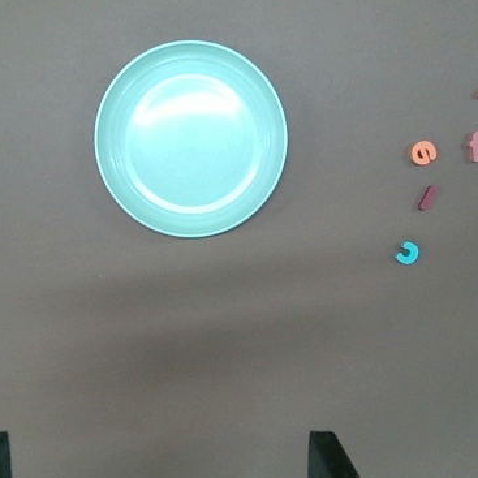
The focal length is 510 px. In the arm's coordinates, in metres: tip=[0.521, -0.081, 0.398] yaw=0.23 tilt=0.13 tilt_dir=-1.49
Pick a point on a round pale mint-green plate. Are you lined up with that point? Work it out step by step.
Round pale mint-green plate: at (190, 119)
Spot straight below the gripper: (190, 234)
Gap right in the image ≈ 0.002 m
Gap up in the image ≈ 0.120 m
Image right, in the arm's axes = (cos(yaw), sin(yaw)) = (cos(0.23), sin(0.23)) = (0.974, 0.228)
Image up, in the arm's axes = (-sin(yaw), cos(yaw)) = (-0.228, 0.974)
Move = gap right * image right + gap up * image up = 0.002 * (0.974, 0.228) + 0.120 * (-0.228, 0.974) = (-0.025, 0.117) m
Goal = tip + move = (0.521, -0.081) + (-0.025, 0.117) = (0.496, 0.036) m
Distance to move = sqrt((-0.025)^2 + 0.117^2) = 0.120 m
Lined up (within 0.02 m)? 0.120 >= 0.02, so no
